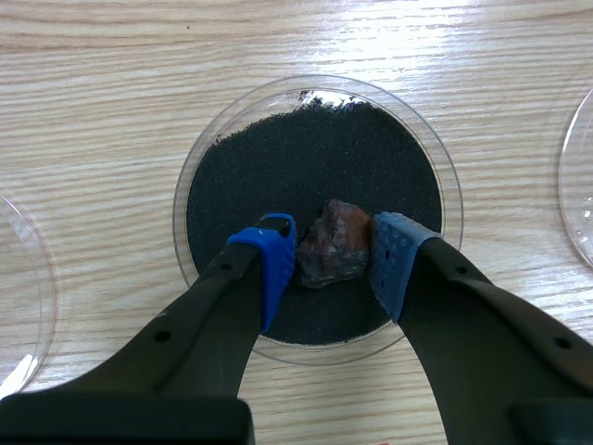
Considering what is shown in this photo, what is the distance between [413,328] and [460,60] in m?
0.092

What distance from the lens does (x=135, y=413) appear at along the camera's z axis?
0.050 metres

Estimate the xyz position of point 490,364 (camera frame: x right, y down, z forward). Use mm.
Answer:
(43, 31, 81)

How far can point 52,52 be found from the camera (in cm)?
11.7

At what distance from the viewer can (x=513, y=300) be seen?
0.274 feet

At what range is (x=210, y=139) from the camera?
12.1 centimetres

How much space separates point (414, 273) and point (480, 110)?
63 millimetres

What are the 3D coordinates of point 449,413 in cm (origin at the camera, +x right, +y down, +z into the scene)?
(4.1, 5.1, 9.9)

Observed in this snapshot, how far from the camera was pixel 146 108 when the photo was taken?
120 mm

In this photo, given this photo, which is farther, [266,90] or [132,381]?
[266,90]

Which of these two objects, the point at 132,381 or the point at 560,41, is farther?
the point at 560,41

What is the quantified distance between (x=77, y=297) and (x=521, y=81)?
0.171 meters

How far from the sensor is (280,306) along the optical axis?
0.125 m

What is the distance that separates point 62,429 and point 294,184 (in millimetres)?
90

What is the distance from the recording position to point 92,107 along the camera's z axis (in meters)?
0.119

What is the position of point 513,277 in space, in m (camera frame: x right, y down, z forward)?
(0.078, 0.018, 0.132)

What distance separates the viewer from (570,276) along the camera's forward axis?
133 millimetres

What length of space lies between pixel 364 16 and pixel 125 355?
12.3cm

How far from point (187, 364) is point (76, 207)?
80 mm

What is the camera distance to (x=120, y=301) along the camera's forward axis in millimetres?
125
